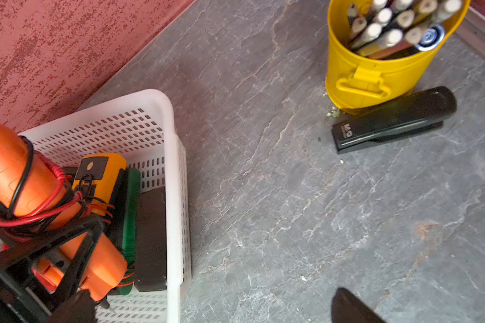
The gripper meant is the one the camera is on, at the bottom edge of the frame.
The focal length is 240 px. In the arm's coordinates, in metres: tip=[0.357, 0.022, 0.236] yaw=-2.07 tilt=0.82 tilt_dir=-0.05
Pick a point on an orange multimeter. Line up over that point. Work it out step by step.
Orange multimeter: at (15, 170)
Where the gripper would land: (290, 258)
Offset right in the image: about -0.149 m
Offset up in the image: about 0.065 m
Image right, in the arm's axes = (cos(yaw), sin(yaw)) = (cos(-2.07), sin(-2.07)) = (-0.479, -0.878)
Image up, in the arm's axes = (-sin(yaw), cos(yaw)) = (0.878, -0.479)
Move = offset right * image right + offset up * image up = -0.149 * (-0.479, -0.878) + 0.065 * (0.878, -0.479) = (0.128, 0.100) m
Goal = tip + move = (0.357, 0.022) + (0.128, 0.100) = (0.485, 0.122) m
Length of the move = sqrt(0.128^2 + 0.100^2) = 0.162 m
Lined up already (within 0.02 m)? 0.162 >= 0.02, so no
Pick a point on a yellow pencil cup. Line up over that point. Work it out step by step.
Yellow pencil cup: at (384, 65)
Where the gripper would land: (290, 258)
Offset right in the image: about 0.096 m
Offset up in the image: about 0.144 m
Image right, in the arm's axes = (cos(yaw), sin(yaw)) = (cos(-2.07), sin(-2.07)) = (-0.479, -0.878)
Image up, in the arm's axes = (-sin(yaw), cos(yaw)) = (0.878, -0.479)
Move = offset right * image right + offset up * image up = 0.096 * (-0.479, -0.878) + 0.144 * (0.878, -0.479) = (0.080, -0.153) m
Goal = tip + move = (0.357, 0.022) + (0.080, -0.153) = (0.437, -0.131) m
Length of the move = sqrt(0.080^2 + (-0.153)^2) = 0.173 m
Lined up already (within 0.02 m)? 0.173 >= 0.02, so no
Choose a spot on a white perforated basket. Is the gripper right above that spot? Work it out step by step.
White perforated basket: at (177, 178)
Where the gripper would land: (290, 258)
Offset right in the image: about -0.092 m
Offset up in the image: about 0.076 m
Image right, in the arm's axes = (cos(yaw), sin(yaw)) = (cos(-2.07), sin(-2.07)) = (-0.479, -0.878)
Image up, in the arm's axes = (-sin(yaw), cos(yaw)) = (0.878, -0.479)
Move = offset right * image right + offset up * image up = -0.092 * (-0.479, -0.878) + 0.076 * (0.878, -0.479) = (0.111, 0.044) m
Goal = tip + move = (0.357, 0.022) + (0.111, 0.044) = (0.468, 0.066) m
Length of the move = sqrt(0.111^2 + 0.044^2) = 0.119 m
Lined up (within 0.02 m)? 0.119 >= 0.02, so no
